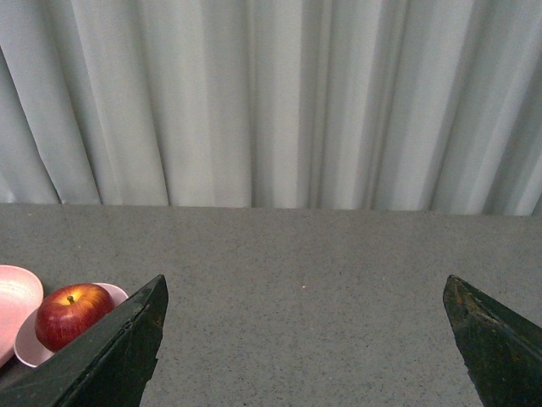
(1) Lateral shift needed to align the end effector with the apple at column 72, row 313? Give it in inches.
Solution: Left: 8.6 in.
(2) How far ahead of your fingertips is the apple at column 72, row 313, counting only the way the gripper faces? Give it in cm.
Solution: 17.3 cm.
